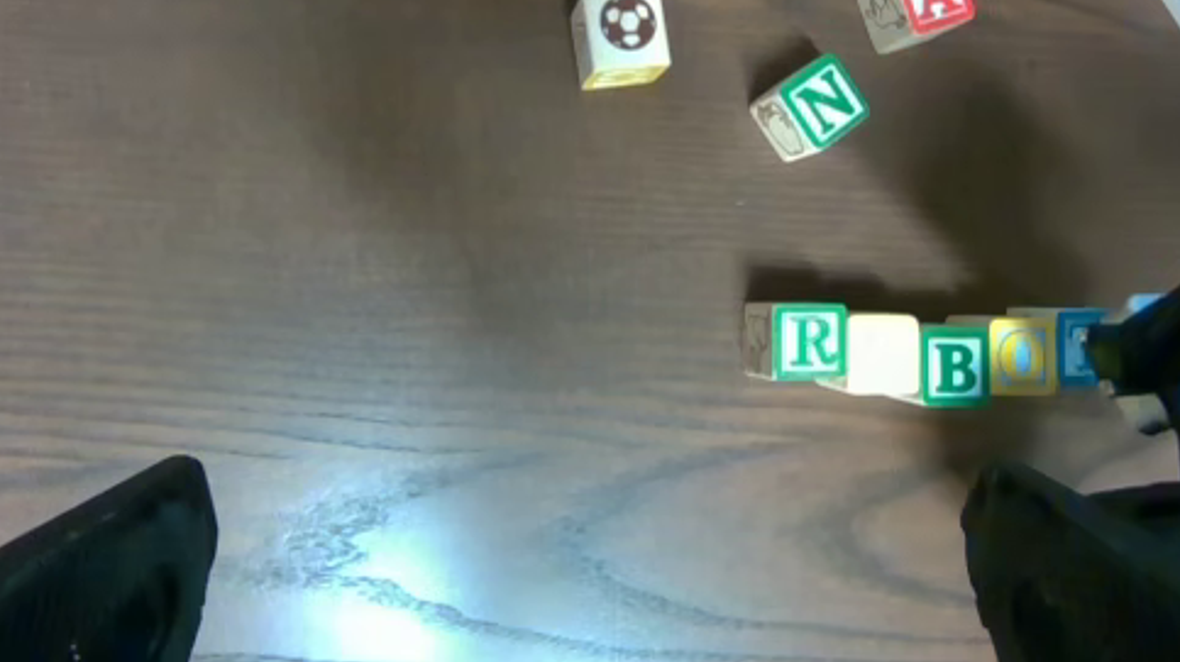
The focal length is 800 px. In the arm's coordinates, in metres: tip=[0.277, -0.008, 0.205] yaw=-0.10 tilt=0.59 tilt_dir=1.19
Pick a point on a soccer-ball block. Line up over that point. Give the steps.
Soccer-ball block: at (624, 35)
Going straight down, the gripper lands at: (475, 371)
Offset right in the picture ≈ 0.050 m
Offset up in the picture ≈ 0.126 m
Picture right, in the arm's axes = (cos(yaw), sin(yaw)) = (cos(-0.10), sin(-0.10)) = (0.995, -0.100)
Picture up, in the arm's axes = (-sin(yaw), cos(yaw)) = (0.100, 0.995)
Move = offset right · picture right + offset up · picture up = 0.050 · (0.995, -0.100) + 0.126 · (0.100, 0.995) = (0.062, 0.120) m
New position = tip + move = (0.277, -0.008) + (0.062, 0.120) = (0.339, 0.112) m
Length of the move = √(0.062² + 0.120²) = 0.135 m
Lined up to begin with (within 0.02 m)? 0.135 ≥ 0.02, so no
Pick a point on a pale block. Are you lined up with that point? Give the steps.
Pale block: at (880, 357)
Going straight down, the gripper lands at: (475, 371)
Offset right in the picture ≈ 0.151 m
Offset up in the picture ≈ 0.007 m
Picture right, in the arm's axes = (cos(yaw), sin(yaw)) = (cos(-0.10), sin(-0.10)) = (0.995, -0.100)
Picture up, in the arm's axes = (-sin(yaw), cos(yaw)) = (0.100, 0.995)
Move = offset right · picture right + offset up · picture up = 0.151 · (0.995, -0.100) + 0.007 · (0.100, 0.995) = (0.151, -0.008) m
New position = tip + move = (0.277, -0.008) + (0.151, -0.008) = (0.428, -0.016) m
Length of the move = √(0.151² + (-0.008)²) = 0.151 m
Lined up (within 0.02 m)? 0.151 ≥ 0.02, so no
